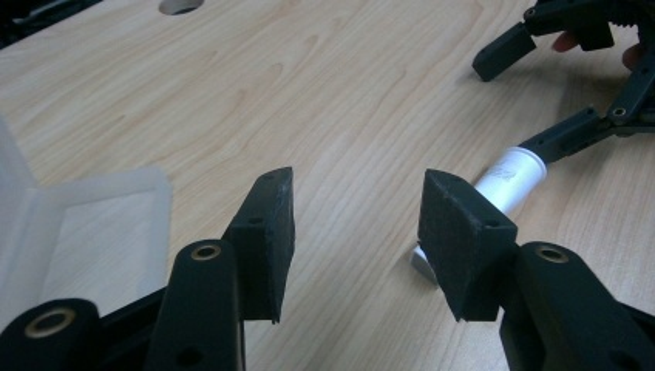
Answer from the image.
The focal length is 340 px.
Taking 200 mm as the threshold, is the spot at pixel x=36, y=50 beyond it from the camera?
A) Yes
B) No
A
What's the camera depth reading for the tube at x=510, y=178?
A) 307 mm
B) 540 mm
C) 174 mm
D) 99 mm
C
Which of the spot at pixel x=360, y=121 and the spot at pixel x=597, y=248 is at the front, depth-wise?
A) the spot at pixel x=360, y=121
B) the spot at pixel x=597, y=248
B
